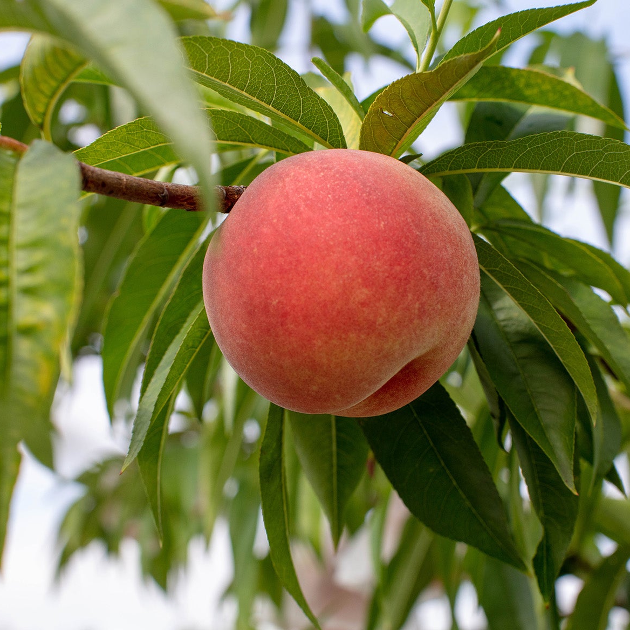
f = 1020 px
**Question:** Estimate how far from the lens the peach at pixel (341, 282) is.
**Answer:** 0.285m

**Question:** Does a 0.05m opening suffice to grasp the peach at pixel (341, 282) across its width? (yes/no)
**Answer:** no

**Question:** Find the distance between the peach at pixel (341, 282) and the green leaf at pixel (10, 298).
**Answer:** 0.093m

